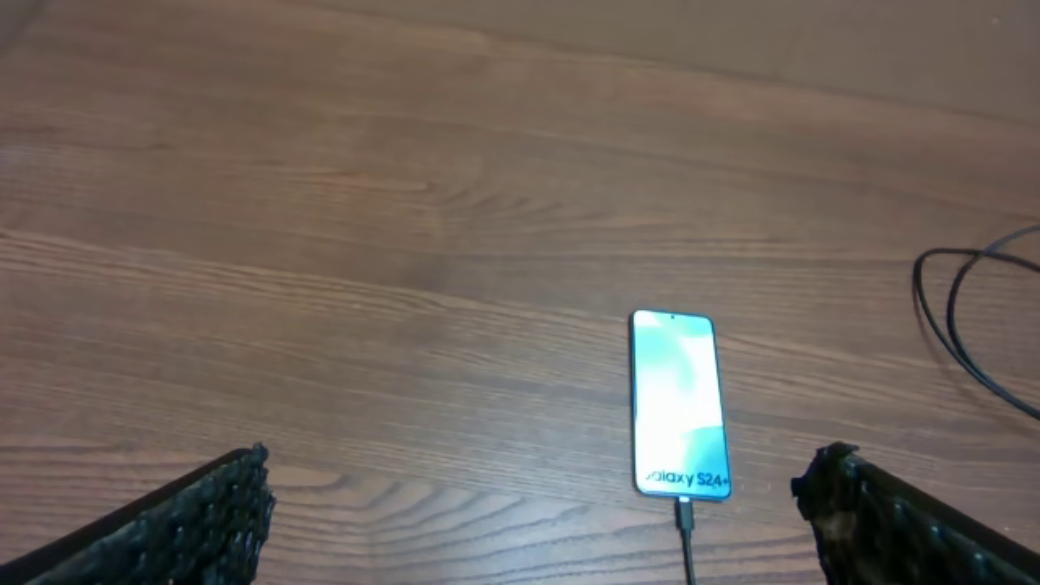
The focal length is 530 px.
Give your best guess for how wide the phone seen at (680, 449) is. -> 0.076 m
